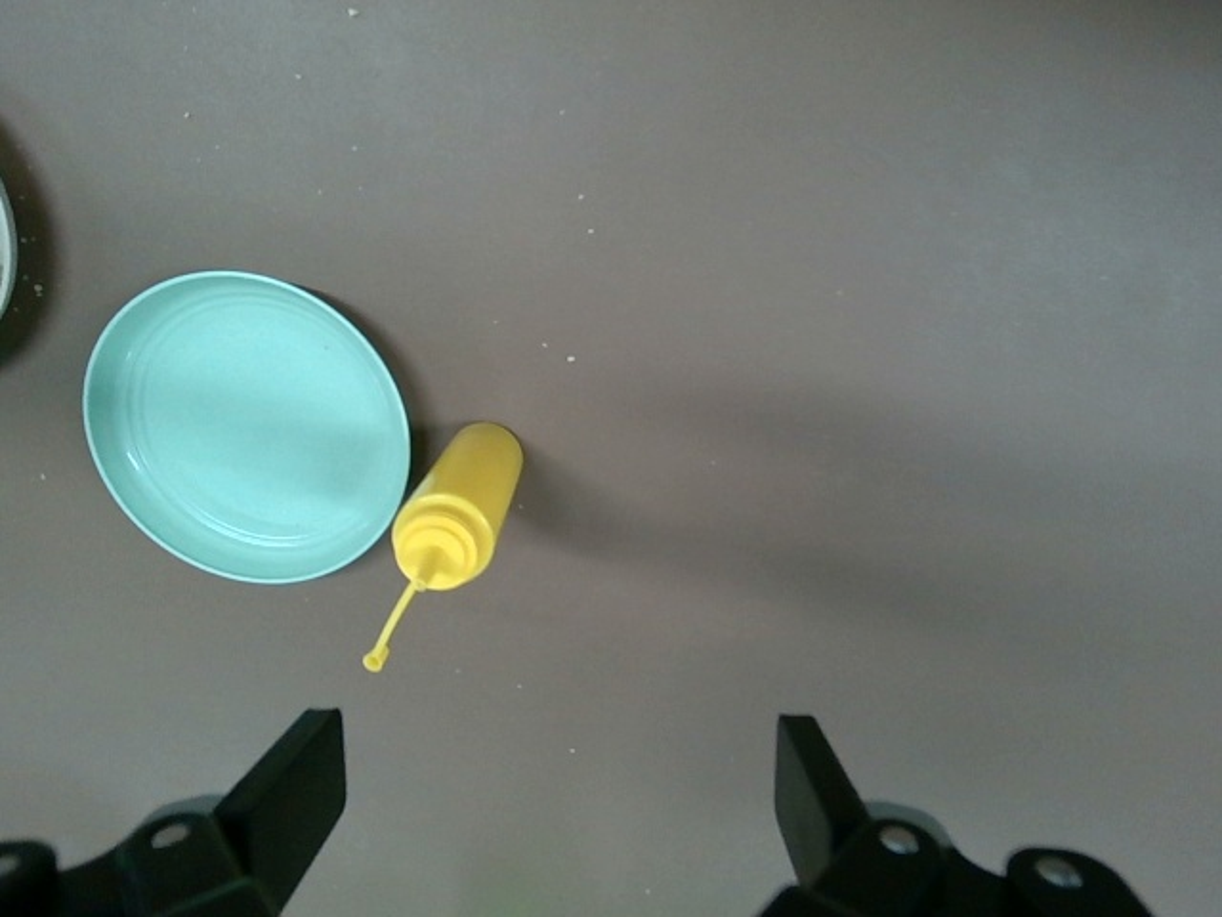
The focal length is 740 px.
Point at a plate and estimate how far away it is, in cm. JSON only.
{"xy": [249, 419], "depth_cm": 46.9}
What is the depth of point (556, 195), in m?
0.43
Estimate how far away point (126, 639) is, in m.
0.52
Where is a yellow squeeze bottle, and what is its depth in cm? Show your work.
Position in the image: (447, 526)
Opposite edges: (392, 533), (486, 566)
Apparent size = sqrt((486 - 392)**2 + (566 - 533)**2) = 100 px
True size ~ 4.7 cm
Depth = focal length * true size / apparent size = 740 * 4.7 / 100 = 34.8 cm
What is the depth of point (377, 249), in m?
0.44
